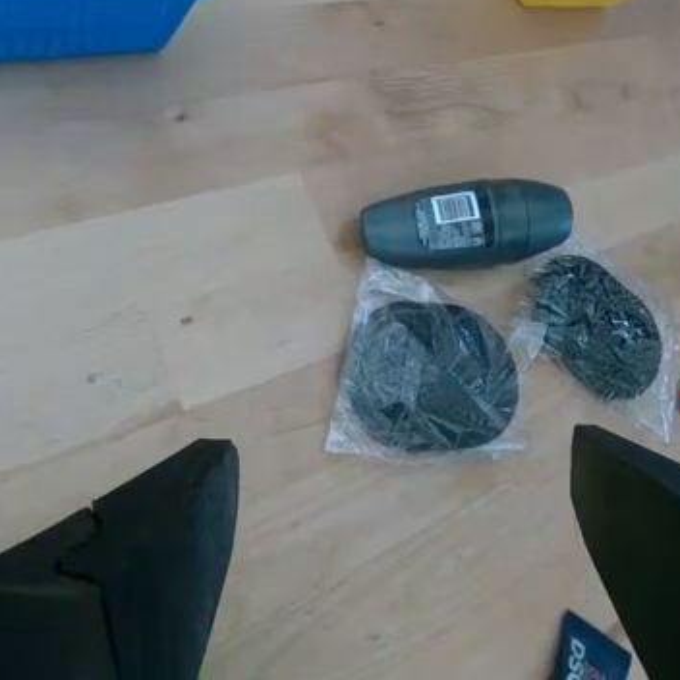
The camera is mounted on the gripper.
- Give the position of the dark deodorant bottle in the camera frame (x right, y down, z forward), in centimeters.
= (6.9, -5.8, 31.3)
